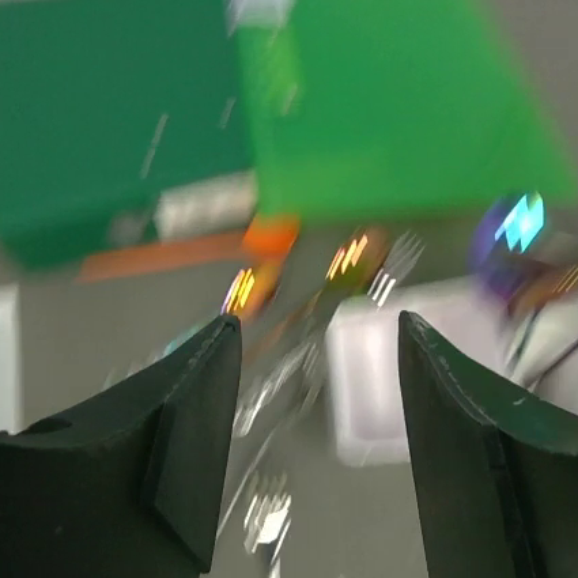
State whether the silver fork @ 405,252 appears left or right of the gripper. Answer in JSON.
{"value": "right"}

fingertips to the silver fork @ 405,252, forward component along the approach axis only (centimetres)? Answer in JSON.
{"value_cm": 21.6}

